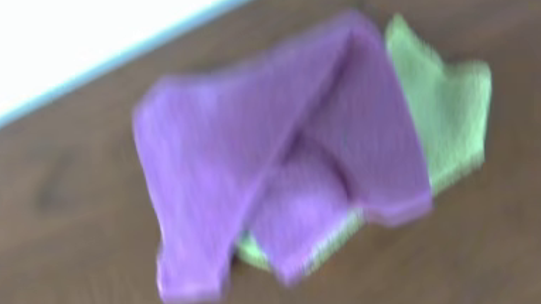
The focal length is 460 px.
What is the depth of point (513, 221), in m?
0.27
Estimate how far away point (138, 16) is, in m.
0.36
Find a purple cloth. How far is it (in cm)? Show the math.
Pixel: (279, 144)
Endpoints: (154, 206), (409, 114)
Span in pixels = √((409 - 154)² + (206 - 114)²) = 271 px
Real span ≈ 16.9 cm
Depth = focal length · real span / span in pixels = 460 · 16.9 / 271 = 28.7 cm
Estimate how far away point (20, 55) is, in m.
0.36
